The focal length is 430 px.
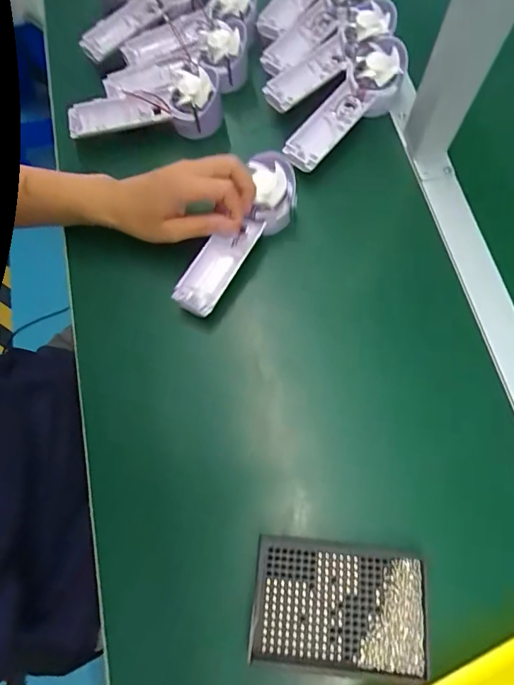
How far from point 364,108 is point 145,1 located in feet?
0.974

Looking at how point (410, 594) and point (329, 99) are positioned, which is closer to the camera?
point (410, 594)

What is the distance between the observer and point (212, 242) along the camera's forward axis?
41.9cm

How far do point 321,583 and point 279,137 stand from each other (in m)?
0.452

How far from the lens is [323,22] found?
0.491 m

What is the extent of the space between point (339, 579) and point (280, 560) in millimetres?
49

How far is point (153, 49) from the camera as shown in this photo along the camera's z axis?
49.6cm

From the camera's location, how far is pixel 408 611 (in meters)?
0.334

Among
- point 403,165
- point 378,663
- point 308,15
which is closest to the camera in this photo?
point 378,663

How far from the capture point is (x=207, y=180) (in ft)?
1.263

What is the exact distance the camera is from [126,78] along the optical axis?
48.3 centimetres

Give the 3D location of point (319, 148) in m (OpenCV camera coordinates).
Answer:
(0.066, -0.204, 0.448)

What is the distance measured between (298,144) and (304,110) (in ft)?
0.155

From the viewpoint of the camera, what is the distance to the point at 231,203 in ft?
1.293

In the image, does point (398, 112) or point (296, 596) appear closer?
point (296, 596)

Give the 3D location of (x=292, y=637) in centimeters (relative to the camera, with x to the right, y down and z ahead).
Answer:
(2.8, 23.3, 33.6)

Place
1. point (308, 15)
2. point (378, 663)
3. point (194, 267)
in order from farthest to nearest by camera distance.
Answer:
point (308, 15) → point (194, 267) → point (378, 663)

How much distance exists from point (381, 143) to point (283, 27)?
0.617ft

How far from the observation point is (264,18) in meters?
0.490

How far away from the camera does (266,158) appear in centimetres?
42.7

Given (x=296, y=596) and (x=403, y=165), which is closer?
(x=296, y=596)

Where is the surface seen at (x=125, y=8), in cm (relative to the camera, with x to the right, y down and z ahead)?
(-15.4, -39.2, 49.9)

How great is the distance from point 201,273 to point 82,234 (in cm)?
36.5
